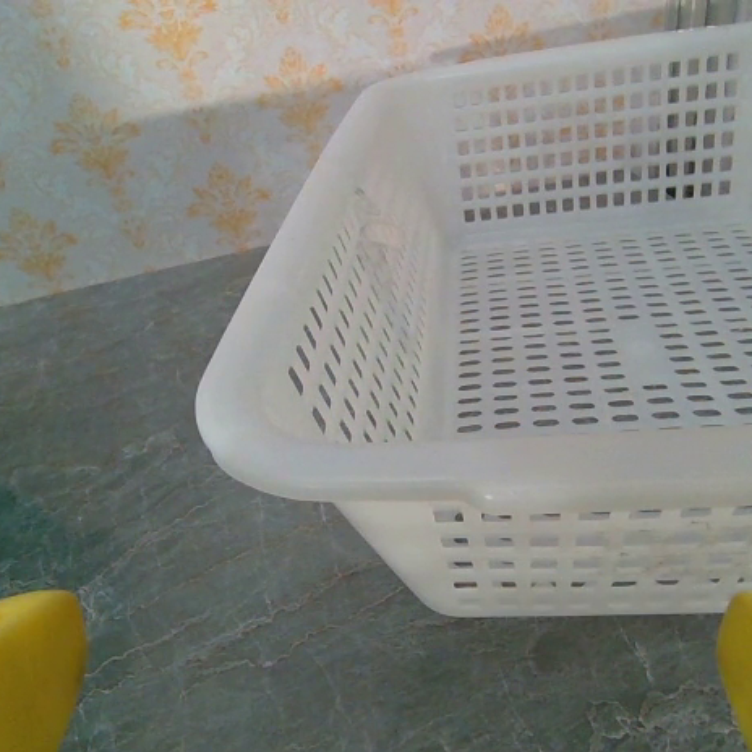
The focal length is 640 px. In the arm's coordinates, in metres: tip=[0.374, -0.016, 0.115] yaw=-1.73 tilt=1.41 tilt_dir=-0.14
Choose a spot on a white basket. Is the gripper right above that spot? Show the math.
White basket: pixel (564, 284)
Spot straight below the gripper: below the image
Gap right in the image: about 0.077 m
Gap up in the image: about 0.263 m
Image right, in the arm's axes = (cos(yaw), sin(yaw)) = (cos(-1.73), sin(-1.73)) = (-0.159, -0.987)
Image up, in the arm's axes = (-sin(yaw), cos(yaw)) = (0.987, -0.159)
Move = gap right * image right + gap up * image up = 0.077 * (-0.159, -0.987) + 0.263 * (0.987, -0.159) = (0.247, -0.118) m
New position = tip + move = (0.374, -0.016) + (0.247, -0.118) = (0.621, -0.134) m
Distance to move = sqrt(0.247^2 + (-0.118)^2) = 0.274 m
Lined up (within 0.02 m)? 0.274 >= 0.02, so no
